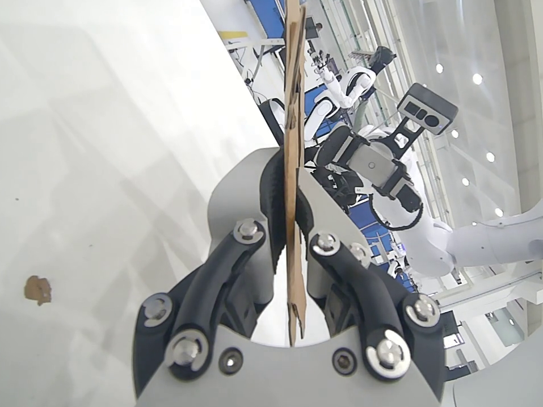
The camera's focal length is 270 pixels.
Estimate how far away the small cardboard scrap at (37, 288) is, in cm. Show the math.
True size ≈ 1.3 cm
Opposite edges: (37, 276), (37, 305)
Apparent size = 305 − 276 = 29 px
Distance = focal length × true size / apparent size = 270 × 1.3 / 29 = 12.1 cm
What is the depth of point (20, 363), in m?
0.099
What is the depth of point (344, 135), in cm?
34.4
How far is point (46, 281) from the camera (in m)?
0.121
